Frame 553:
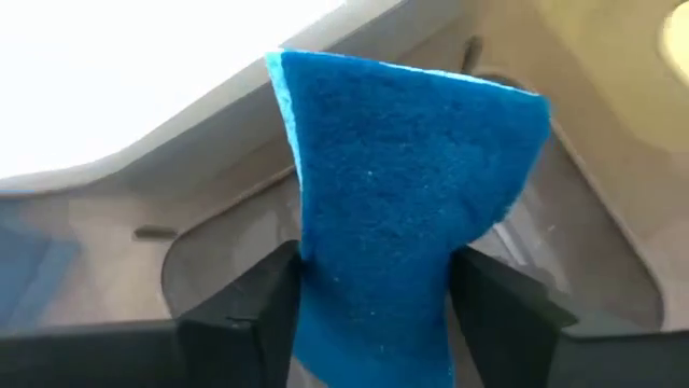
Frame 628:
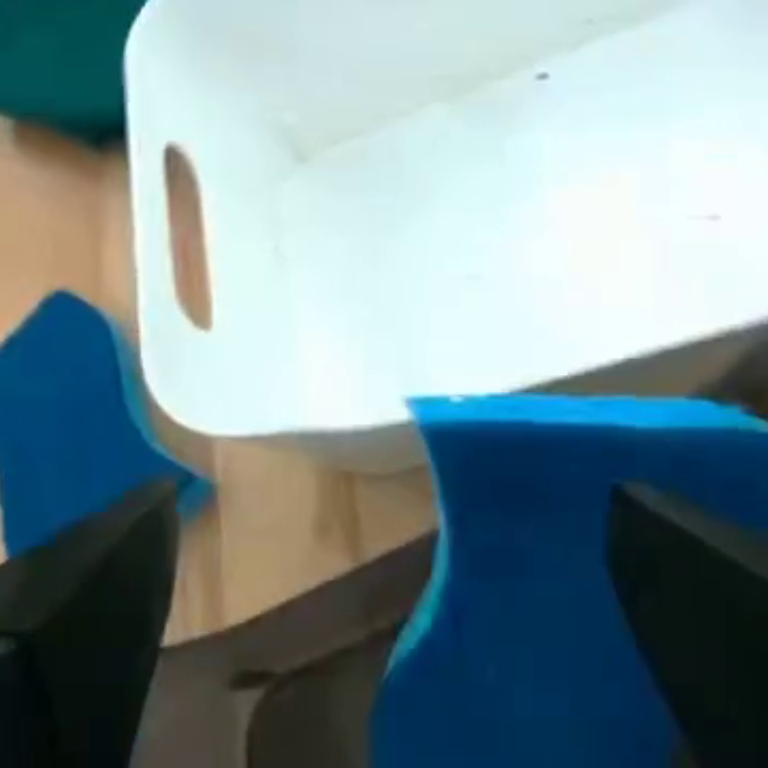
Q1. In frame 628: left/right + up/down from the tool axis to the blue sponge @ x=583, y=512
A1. 3.1 cm to the right, 0.4 cm down

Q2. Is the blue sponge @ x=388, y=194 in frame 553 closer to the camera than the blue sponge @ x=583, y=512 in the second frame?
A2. yes

